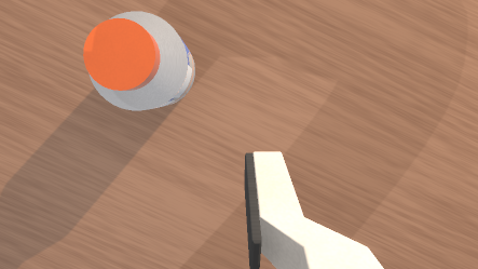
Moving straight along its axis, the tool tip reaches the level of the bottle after 0.07 meters.
